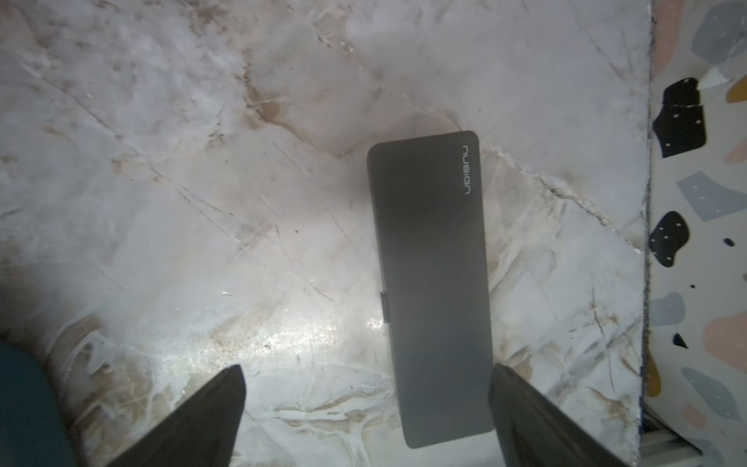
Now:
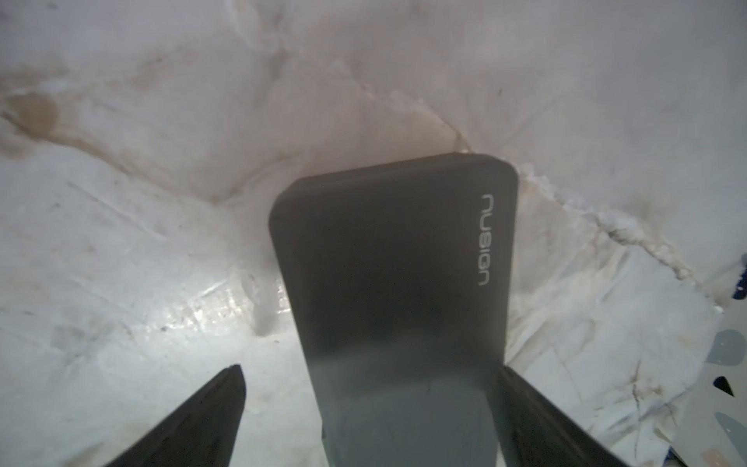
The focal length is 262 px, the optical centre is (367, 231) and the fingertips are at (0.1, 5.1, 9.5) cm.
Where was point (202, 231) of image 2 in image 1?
[329, 172]
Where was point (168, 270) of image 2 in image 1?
[308, 193]
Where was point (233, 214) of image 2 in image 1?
[346, 164]
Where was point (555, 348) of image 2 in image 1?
[531, 271]
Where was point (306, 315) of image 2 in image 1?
[379, 205]
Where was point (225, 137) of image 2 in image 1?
[349, 125]
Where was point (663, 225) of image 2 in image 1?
[583, 187]
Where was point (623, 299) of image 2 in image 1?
[570, 237]
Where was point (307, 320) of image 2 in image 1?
[380, 208]
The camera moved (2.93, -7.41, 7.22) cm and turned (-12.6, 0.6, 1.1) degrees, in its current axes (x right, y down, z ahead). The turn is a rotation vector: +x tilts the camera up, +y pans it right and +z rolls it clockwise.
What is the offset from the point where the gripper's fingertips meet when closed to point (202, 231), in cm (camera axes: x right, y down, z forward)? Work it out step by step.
Match in image 1: (329, 172)
Lens distortion: small
Corrected for the turn = (329, 172) rotated by (12.6, -0.6, -1.1) degrees = (321, 108)
Disparity in y = 108 − 231 = -123 px
Pixels from centre = 108 − 231 = -123 px
Depth = (focal length × move down − pixels from centre × move ahead) / disparity = (262 × (-7.41) − (-123) × 7.22) / (-123) = (-1941.42 − (-888.06)) / (-123) = -1053.36 / (-123) = 8.6 cm
Right of the camera = (x − centre x) × depth / focal length = (202 − 367) × 8.6 / 262 = -5.4 cm
Down from the camera = (y − centre y) × depth / focal length = (231 − 231) × 8.6 / 262 = 0.0 cm
From the fingertips = (right, down, depth) − fingertips = (-5.4, 0.0, 8.6) − (0.1, 5.1, 9.5) = (-5.5, -5.1, -0.9) cm
Is that point where the fingertips would close? no
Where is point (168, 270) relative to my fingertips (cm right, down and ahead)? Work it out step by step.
Match in image 1: (308, 193)
Lens distortion: small
Corrected for the turn = (308, 193) rotated by (12.6, -0.6, -1.1) degrees = (300, 132)
Disparity in y = 132 − 270 = -138 px
Pixels from centre = 132 − 231 = -99 px
Depth = (focal length × move down − pixels from centre × move ahead) / disparity = (262 × (-7.41) − (-99) × 7.22) / (-138) = (-1941.42 − (-714.78)) / (-138) = -1226.64 / (-138) = 8.9 cm
Right of the camera = (x − centre x) × depth / focal length = (168 − 367) × 8.9 / 262 = -6.8 cm
Down from the camera = (y − centre y) × depth / focal length = (270 − 231) × 8.9 / 262 = 1.3 cm
From the fingertips = (right, down, depth) − fingertips = (-6.8, 1.3, 8.9) − (0.1, 5.1, 9.5) = (-6.9, -3.8, -0.6) cm
Is that point where the fingertips would close? no
